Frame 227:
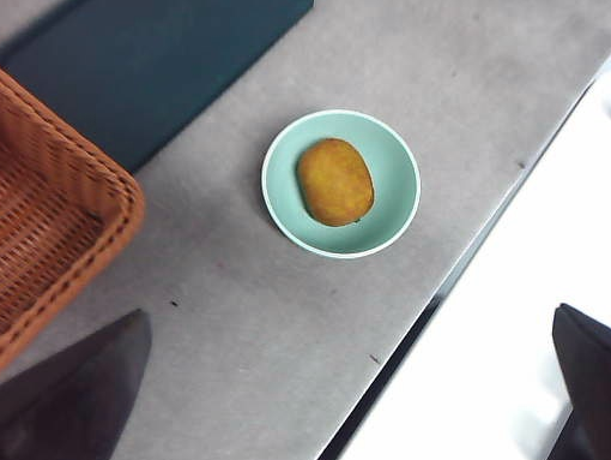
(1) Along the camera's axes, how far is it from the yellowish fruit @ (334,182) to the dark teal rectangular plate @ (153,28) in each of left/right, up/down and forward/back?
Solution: left 0.167 m, then up 0.141 m, then forward 0.069 m
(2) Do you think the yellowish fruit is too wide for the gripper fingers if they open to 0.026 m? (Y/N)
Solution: Y
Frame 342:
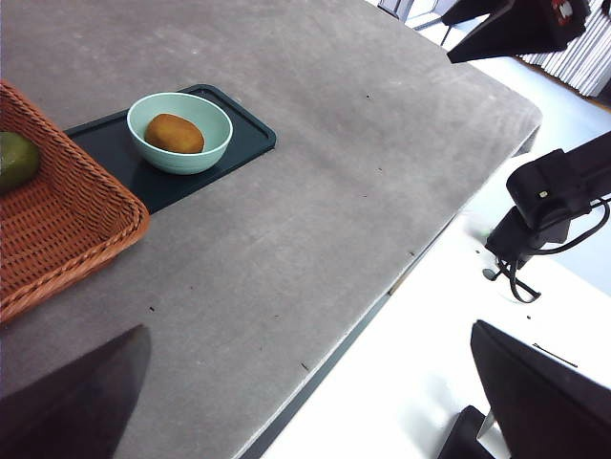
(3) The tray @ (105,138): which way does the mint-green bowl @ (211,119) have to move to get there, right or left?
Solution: left
